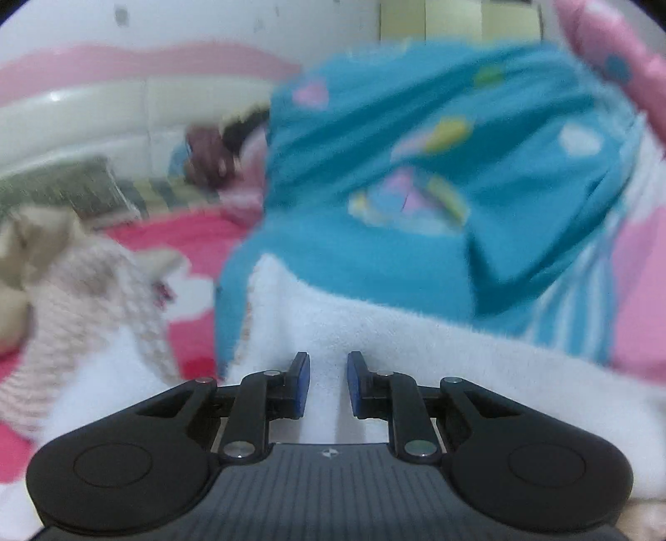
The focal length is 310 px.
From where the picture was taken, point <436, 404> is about 3.4 in away.
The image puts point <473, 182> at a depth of 11.4 in.
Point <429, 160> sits 12.2 in from the camera.
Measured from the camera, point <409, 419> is 2.8 in away.
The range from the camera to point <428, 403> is 3.4 in.
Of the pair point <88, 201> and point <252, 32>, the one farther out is point <252, 32>.
